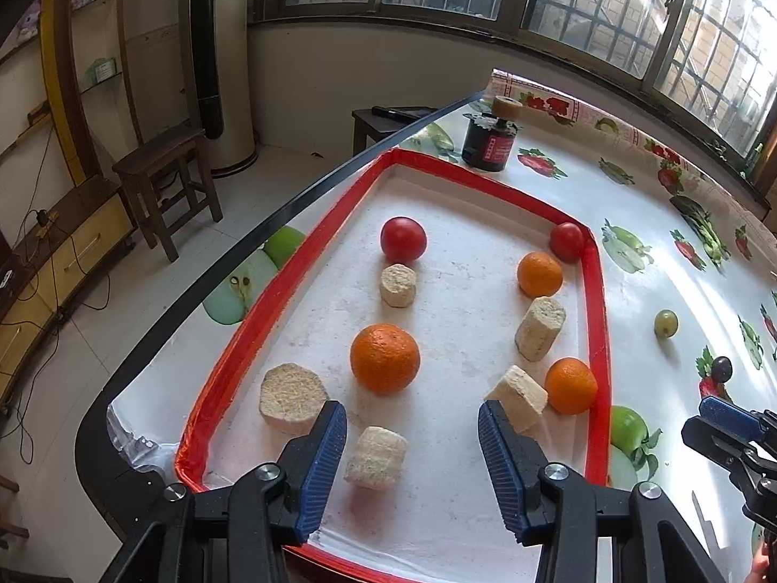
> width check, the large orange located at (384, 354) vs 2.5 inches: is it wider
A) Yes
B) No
B
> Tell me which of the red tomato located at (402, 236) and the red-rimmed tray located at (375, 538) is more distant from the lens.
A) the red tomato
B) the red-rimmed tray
A
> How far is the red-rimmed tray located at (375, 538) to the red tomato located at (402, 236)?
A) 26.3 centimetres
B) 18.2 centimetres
B
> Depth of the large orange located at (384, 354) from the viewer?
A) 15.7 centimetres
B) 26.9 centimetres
A
